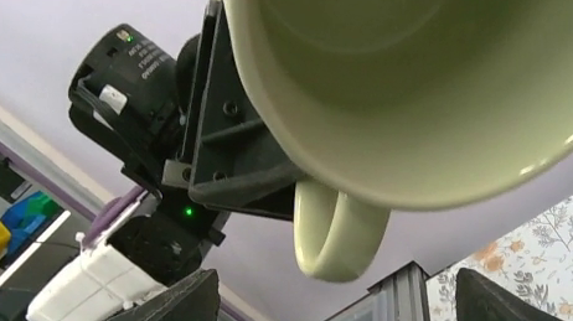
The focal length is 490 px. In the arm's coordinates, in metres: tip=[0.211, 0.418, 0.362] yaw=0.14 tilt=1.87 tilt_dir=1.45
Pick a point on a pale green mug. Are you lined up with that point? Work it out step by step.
Pale green mug: at (427, 57)
Going straight down, the gripper lands at: (335, 279)
Error right in the picture ≈ 0.060 m
Error up in the picture ≈ 0.028 m
Picture right, in the arm's axes = (cos(yaw), sin(yaw)) = (cos(0.14), sin(0.14)) = (0.990, 0.140)
Picture up, in the arm's axes = (-sin(yaw), cos(yaw)) = (-0.140, 0.990)
Move = error right × picture right + error up × picture up = 0.060 × (0.990, 0.140) + 0.028 × (-0.140, 0.990) = (0.055, 0.036) m
Target = tip + move = (0.211, 0.418) + (0.055, 0.036) = (0.266, 0.454) m
Length of the move = √(0.055² + 0.036²) = 0.066 m
Lined up (within 0.02 m)? 0.066 ≥ 0.02, so no
